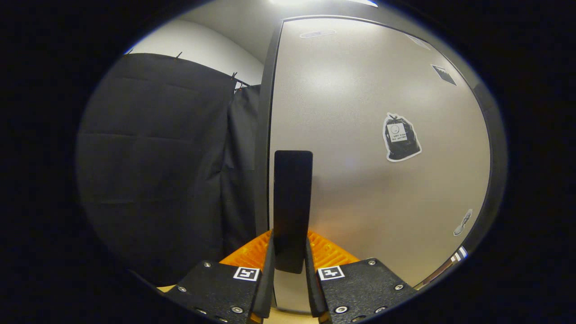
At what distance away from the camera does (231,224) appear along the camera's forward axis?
2.330ft

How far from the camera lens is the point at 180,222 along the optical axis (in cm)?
51.6

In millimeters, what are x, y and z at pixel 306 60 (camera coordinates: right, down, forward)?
(24, -158, 141)

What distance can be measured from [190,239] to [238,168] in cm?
54.2

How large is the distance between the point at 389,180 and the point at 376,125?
0.06 meters

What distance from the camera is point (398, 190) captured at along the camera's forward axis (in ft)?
0.37

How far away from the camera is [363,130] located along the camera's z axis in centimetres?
12.5

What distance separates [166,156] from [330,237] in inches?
27.38

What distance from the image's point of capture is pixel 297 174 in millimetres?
108

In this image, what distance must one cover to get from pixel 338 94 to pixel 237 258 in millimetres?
192

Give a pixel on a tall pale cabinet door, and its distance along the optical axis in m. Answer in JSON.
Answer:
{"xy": [373, 148], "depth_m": 0.122}

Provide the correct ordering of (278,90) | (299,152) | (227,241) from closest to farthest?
(299,152)
(278,90)
(227,241)

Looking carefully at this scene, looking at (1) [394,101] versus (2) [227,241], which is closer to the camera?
(1) [394,101]

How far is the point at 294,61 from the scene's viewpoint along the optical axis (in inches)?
5.75

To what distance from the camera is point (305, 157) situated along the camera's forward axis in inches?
4.20

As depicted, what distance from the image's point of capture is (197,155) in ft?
2.07

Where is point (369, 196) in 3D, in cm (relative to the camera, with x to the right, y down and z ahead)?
(8.0, 3.5, 12.4)

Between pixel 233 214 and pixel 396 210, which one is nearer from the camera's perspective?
pixel 396 210

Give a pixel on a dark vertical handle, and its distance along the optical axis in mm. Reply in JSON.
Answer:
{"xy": [292, 202], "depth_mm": 109}
